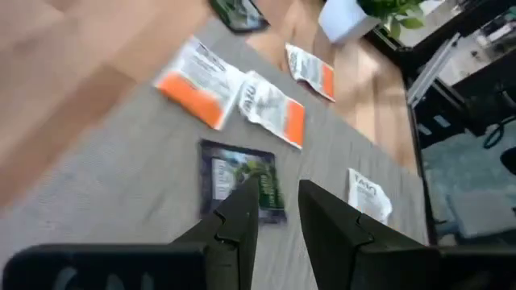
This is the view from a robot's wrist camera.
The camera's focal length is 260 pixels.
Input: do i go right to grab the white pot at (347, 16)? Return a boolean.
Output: True
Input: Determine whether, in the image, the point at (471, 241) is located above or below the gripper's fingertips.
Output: In the image, the point at (471, 241) is below the gripper's fingertips.
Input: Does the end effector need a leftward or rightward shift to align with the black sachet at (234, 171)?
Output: Left, I think.
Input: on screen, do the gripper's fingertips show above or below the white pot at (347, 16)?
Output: The gripper's fingertips appear below the white pot at (347, 16) in the photo.
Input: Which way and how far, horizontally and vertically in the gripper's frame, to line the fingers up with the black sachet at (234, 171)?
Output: Go 0.032 m to the left and 0.037 m down.
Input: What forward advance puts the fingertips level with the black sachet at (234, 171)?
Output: I'd say 0.100 m.
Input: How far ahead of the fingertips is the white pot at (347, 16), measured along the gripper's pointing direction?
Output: Still 0.346 m.
